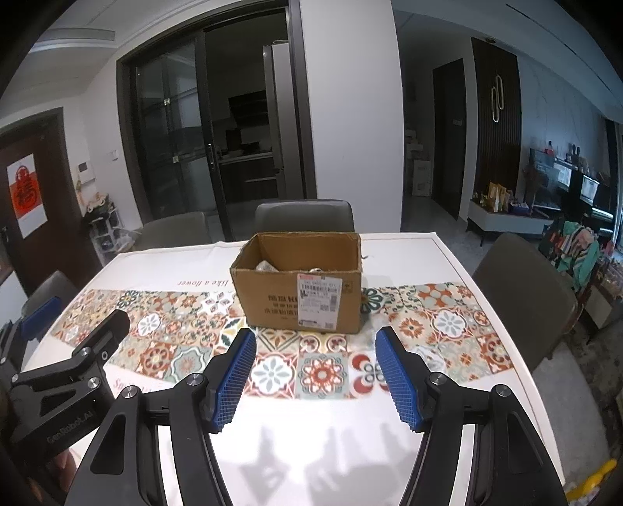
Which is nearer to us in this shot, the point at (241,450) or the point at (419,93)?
The point at (241,450)
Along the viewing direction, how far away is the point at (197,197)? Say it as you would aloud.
One hundred seventy centimetres
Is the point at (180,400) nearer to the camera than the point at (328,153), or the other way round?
The point at (180,400)
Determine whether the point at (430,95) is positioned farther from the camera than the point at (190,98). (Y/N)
Y
